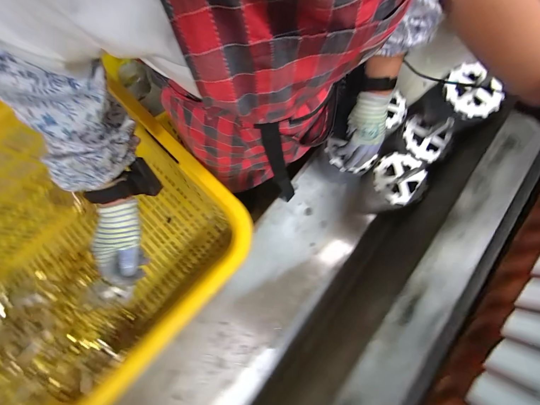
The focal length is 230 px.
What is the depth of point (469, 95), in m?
0.509
